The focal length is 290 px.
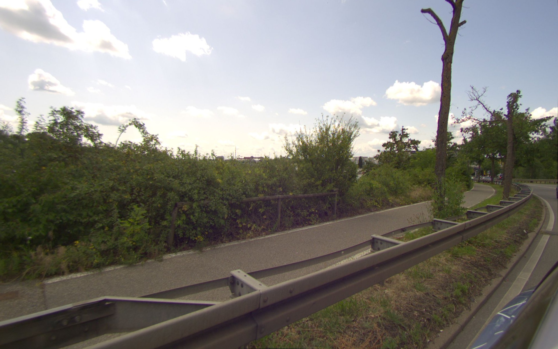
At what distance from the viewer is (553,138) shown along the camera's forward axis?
47.1m

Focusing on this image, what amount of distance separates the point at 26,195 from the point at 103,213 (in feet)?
2.96

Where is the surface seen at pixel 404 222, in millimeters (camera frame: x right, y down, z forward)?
(3613, 1366, 8049)

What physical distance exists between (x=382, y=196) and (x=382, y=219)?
2.67 m

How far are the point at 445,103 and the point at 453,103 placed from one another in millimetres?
149

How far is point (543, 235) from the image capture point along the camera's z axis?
7.27 metres

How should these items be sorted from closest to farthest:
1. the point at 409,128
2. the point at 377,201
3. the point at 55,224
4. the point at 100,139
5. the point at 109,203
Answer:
the point at 55,224, the point at 109,203, the point at 100,139, the point at 377,201, the point at 409,128

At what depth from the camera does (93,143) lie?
517 cm

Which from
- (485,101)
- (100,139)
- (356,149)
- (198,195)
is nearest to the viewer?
(198,195)

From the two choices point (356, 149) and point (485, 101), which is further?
point (485, 101)

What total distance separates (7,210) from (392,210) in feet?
32.4

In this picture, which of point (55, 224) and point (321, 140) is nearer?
point (55, 224)

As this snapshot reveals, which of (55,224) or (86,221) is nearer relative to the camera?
(55,224)

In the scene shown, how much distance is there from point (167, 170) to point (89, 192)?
1.19 meters

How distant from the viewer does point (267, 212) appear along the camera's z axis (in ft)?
21.0

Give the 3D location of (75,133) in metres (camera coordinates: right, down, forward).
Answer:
(-3.37, -0.61, 4.87)

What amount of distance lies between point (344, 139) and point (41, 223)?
727 centimetres

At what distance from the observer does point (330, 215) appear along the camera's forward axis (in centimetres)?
806

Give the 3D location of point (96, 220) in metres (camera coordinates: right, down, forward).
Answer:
(-2.55, 0.68, 4.13)

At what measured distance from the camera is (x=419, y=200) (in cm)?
1308

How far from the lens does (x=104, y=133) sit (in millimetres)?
5835

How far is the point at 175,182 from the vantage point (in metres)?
4.67

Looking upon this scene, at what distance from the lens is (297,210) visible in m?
7.02
